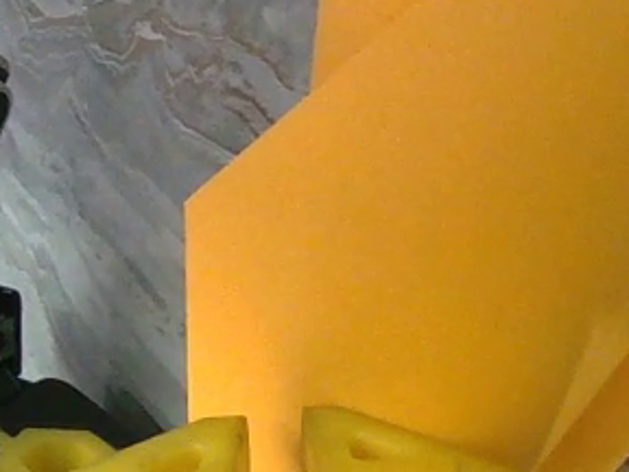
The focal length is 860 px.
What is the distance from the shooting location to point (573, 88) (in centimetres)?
7.9

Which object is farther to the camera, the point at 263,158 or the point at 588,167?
the point at 263,158

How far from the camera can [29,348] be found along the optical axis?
0.740ft

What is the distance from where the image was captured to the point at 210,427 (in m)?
0.088

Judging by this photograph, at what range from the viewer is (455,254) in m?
0.093

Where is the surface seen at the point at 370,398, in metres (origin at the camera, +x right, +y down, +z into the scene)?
(0.006, 0.019, 0.106)

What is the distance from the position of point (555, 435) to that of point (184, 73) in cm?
9.0

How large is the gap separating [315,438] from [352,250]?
26 millimetres

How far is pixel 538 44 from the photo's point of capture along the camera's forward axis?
0.081m

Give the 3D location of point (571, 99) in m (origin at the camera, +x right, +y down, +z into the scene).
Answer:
(0.024, -0.013, 0.079)

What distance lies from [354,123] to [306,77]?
2.3cm

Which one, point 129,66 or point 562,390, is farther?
point 129,66

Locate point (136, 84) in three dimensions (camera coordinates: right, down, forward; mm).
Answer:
(-35, -30, 162)

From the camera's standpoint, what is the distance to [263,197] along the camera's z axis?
0.117m

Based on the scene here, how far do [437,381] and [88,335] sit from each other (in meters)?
0.117

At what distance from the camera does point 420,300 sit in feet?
0.320

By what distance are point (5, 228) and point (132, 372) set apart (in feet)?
0.246

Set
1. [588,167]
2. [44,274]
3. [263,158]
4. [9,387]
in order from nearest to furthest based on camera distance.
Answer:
[588,167] < [263,158] < [9,387] < [44,274]

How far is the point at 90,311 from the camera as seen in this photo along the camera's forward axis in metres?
0.191

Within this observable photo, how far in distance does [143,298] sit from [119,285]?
0.010m

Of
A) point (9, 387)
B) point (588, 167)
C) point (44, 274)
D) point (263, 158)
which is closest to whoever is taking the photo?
point (588, 167)

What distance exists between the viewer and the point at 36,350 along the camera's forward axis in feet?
0.726

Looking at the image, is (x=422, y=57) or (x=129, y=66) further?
(x=129, y=66)
